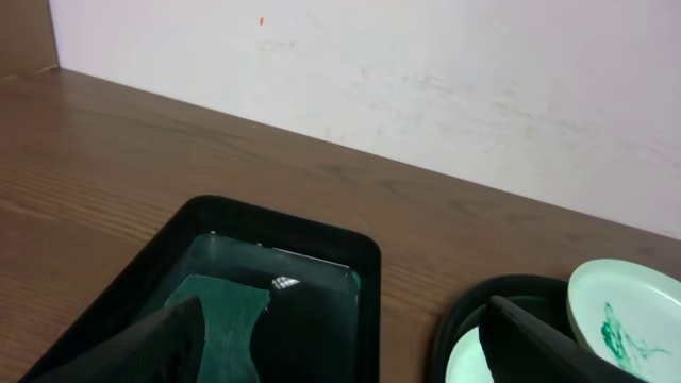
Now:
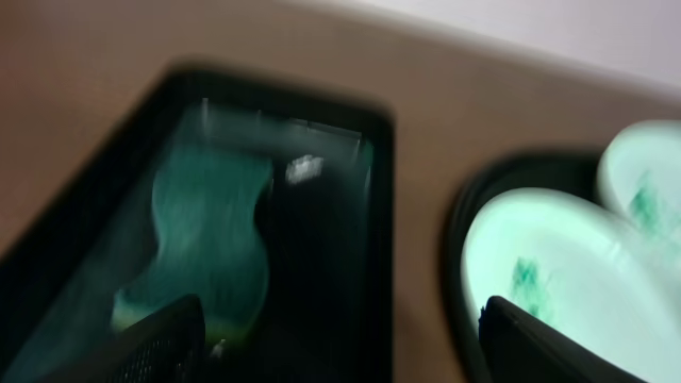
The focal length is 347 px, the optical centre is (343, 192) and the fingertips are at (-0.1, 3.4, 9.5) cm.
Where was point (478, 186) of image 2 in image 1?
[457, 315]
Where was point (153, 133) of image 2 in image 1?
[165, 260]
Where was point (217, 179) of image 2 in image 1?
[221, 306]
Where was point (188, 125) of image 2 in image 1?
[196, 253]
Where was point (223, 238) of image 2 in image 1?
[222, 366]
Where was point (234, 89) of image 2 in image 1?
[240, 224]
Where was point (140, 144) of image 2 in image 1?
[153, 269]
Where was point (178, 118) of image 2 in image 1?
[187, 246]
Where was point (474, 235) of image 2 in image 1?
[453, 367]
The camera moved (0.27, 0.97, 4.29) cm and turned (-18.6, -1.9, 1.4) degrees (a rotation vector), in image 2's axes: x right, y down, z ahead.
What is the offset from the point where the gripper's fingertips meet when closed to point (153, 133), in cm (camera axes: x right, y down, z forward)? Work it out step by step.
Same point in image 1: (165, 260)
Lens distortion: small
Corrected for the turn = (165, 260) rotated by (18.6, 1.9, -1.4) degrees = (182, 150)
Shift in x = 182 - 153 = 29 px
Pixels from centre = 182 - 343 = -161 px
Depth = (focal length · move right - pixels from centre · move ahead) / shift = (347 · 0.27 - (-161) · 4.29) / 29 = (93.69 - (-690.69)) / 29 = 784.38 / 29 = 27.0 cm
Right of the camera ≈ -14.9 cm
Down from the camera ≈ -4.7 cm
From the fingertips = (right, down, depth) - fingertips = (-14.9, -4.7, 27.0) - (-0.1, 3.4, 9.5) = (-14.8, -8.1, 17.5) cm
If I closed now, would that point be between the fingertips? no
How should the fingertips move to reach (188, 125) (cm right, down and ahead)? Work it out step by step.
Same point in image 1: (196, 253)
Lens distortion: small
Corrected for the turn = (196, 253) rotated by (18.6, 1.9, -1.4) degrees = (210, 143)
Shift in x = 210 - 188 = 22 px
Pixels from centre = 210 - 343 = -133 px
Depth = (focal length · move right - pixels from centre · move ahead) / shift = (347 · 0.27 - (-133) · 4.29) / 22 = (93.69 - (-570.57)) / 22 = 664.26 / 22 = 30.2 cm
Right of the camera = (x - centre x) · depth / focal length = (188 - 343) · 30.2 / 347 = -13.5 cm
Down from the camera = (y - centre y) · depth / focal length = (125 - 192) · 30.2 / 347 = -5.8 cm
From the fingertips = (right, down, depth) - fingertips = (-13.5, -5.8, 30.2) - (-0.1, 3.4, 9.5) = (-13.4, -9.2, 20.7) cm
If I closed now, would that point be between the fingertips? no
